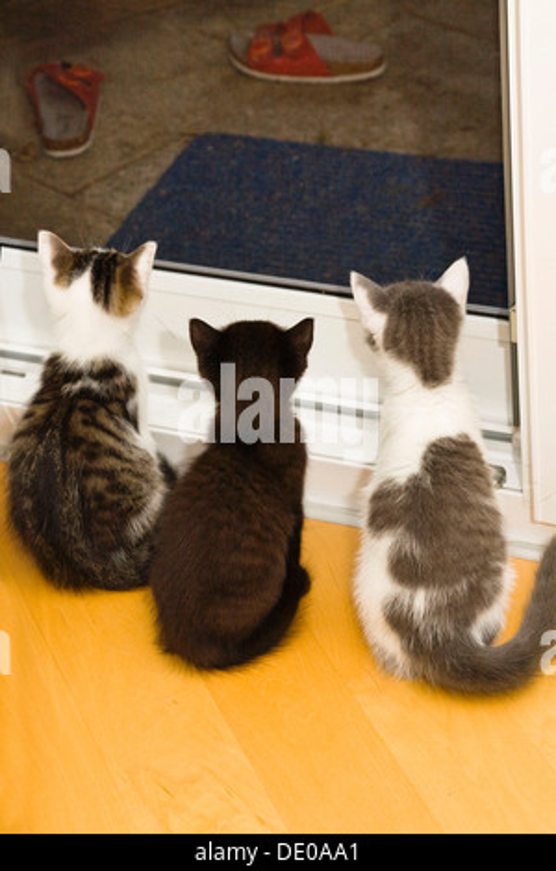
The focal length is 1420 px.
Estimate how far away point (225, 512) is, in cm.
169.0
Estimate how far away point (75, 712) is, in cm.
175.3
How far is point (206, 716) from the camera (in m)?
1.746
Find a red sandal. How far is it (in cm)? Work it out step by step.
Location: (304, 52)
Endpoints: (230, 47), (384, 62)
Span in pixels = √((384 − 230)² + (62 − 47)²) = 155 px
True span ≈ 25.3 cm
Distance from the camera = focal length × true span / span in pixels = 1420 × 25.3 / 155 = 231.8 cm
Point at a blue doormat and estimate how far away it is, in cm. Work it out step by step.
Location: (325, 214)
Endpoints: (139, 202), (503, 225)
Span in pixels = √((503 − 139)² + (225 − 202)²) = 365 px
True span ≈ 56.6 cm
Distance from the camera = focal length × true span / span in pixels = 1420 × 56.6 / 365 = 220.2 cm
